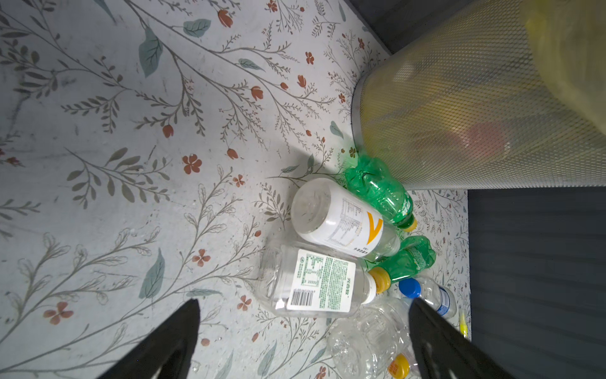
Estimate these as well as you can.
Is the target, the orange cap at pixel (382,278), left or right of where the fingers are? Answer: Right.
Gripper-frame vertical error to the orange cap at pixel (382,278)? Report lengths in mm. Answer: 143 mm down.
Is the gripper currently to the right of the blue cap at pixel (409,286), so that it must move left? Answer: No.
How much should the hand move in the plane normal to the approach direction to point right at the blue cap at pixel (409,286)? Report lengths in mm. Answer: 179 mm right; 204 mm down.
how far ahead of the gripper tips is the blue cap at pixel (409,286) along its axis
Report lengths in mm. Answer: 184 mm.
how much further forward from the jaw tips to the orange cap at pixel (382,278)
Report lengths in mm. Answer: 146 mm.
